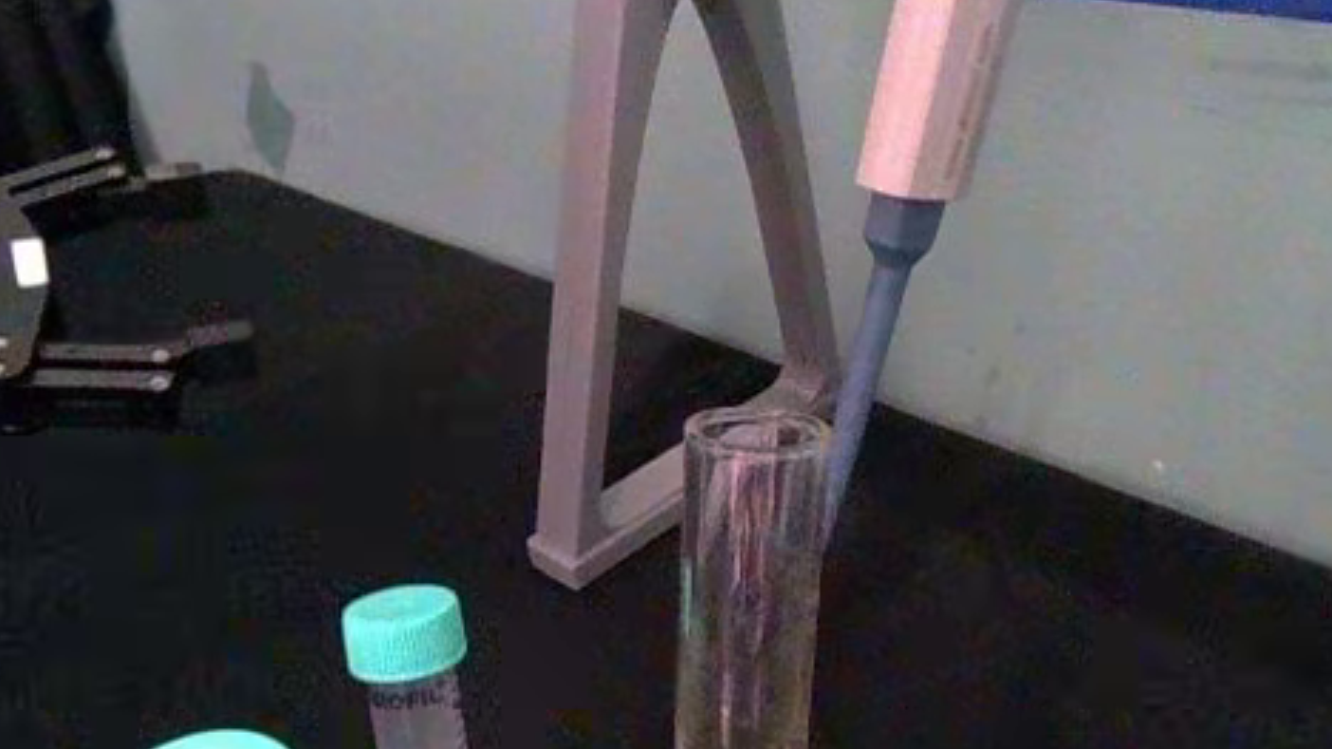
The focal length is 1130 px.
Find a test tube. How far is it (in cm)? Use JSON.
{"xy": [755, 465], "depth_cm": 11.3}
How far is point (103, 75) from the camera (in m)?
0.865
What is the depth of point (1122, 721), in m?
0.333
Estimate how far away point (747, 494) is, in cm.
11.4
